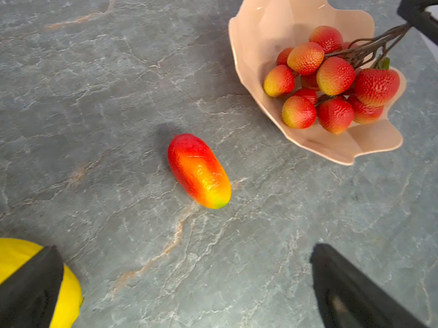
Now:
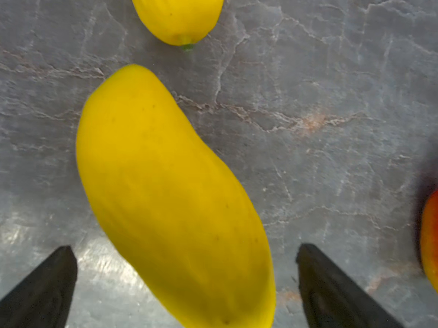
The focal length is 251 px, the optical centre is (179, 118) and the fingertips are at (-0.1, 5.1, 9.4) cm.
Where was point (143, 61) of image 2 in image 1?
out of view
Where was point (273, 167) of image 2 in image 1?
[67, 214]
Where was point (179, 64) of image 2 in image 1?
out of view
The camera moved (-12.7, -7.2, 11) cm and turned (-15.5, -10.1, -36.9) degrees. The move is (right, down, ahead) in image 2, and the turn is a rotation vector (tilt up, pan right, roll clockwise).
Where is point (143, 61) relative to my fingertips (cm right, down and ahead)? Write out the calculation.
Same point in image 1: out of view, so can't triangulate
Estimated depth ≈ 12.8 cm
Right of the camera ≈ -1.9 cm
Down from the camera ≈ -2.7 cm
From the fingertips = (right, down, depth) - fingertips = (-1.9, -2.7, 12.8) - (-0.1, 5.1, 9.4) = (-1.8, -7.8, 3.4) cm
Would closing now pinch that exact spot? no
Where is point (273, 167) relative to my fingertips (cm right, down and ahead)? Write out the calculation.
Same point in image 1: (67, 214)
Lens distortion: small
Without the rotation = (67, 214) rotated by (15.5, 10.1, 36.9) degrees = (105, 78)
Shift in x = 105 - 273 = -168 px
Pixels from centre = 105 - 179 = -74 px
Depth = (focal length × move right - pixels from centre × move ahead) / shift = (251 × (-12.7) - (-74) × 11) / (-168) = (-3187.7 - (-814)) / (-168) = -2373.7 / (-168) = 14.1 cm
Right of the camera ≈ 5.3 cm
Down from the camera ≈ 2.6 cm
From the fingertips = (right, down, depth) - fingertips = (5.3, 2.6, 14.1) - (-0.1, 5.1, 9.4) = (5.4, -2.5, 4.7) cm
Would closing now pinch that exact spot? no
